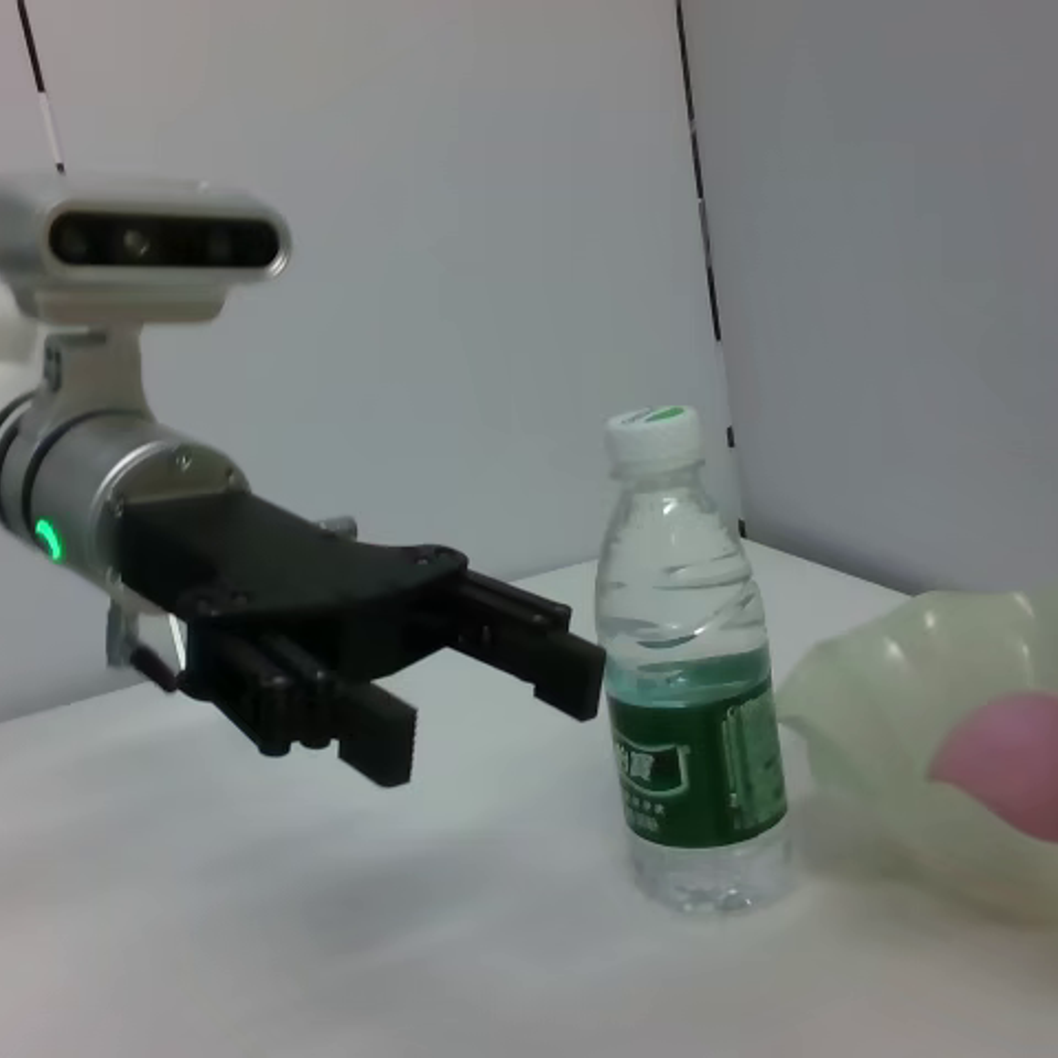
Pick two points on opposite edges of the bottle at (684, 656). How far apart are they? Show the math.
True size: about 17.6 cm
Edge pixels: (652, 411), (718, 907)
Apparent size = sqrt((718 - 652)^2 + (907 - 411)^2) = 500 px
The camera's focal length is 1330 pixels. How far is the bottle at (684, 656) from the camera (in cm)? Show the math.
Distance from the camera = focal length * true size / apparent size = 1330 * 17.6 / 500 = 46.8 cm
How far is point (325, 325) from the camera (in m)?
0.847
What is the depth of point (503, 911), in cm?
50.3
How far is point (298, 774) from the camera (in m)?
0.657
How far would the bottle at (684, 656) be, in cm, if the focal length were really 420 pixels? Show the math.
Distance from the camera = focal length * true size / apparent size = 420 * 17.6 / 500 = 14.8 cm
